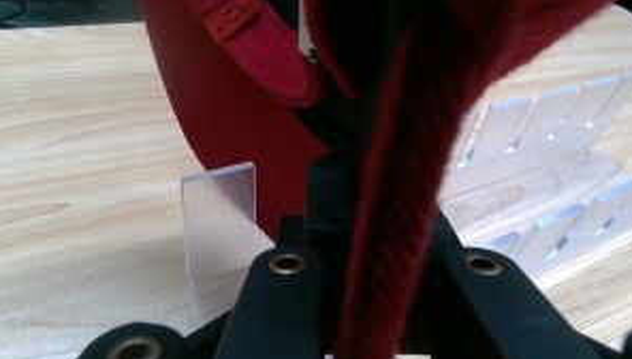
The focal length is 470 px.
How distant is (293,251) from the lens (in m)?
0.08

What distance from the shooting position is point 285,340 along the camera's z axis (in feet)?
0.19

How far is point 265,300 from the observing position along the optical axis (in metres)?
0.07

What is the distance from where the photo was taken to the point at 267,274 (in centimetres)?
7.3

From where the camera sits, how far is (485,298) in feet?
0.22

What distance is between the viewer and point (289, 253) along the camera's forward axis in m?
0.08

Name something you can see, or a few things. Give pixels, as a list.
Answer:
- clear slotted acrylic rack [556, 176]

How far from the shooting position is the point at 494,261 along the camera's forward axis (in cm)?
7.8

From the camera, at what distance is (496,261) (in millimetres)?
78
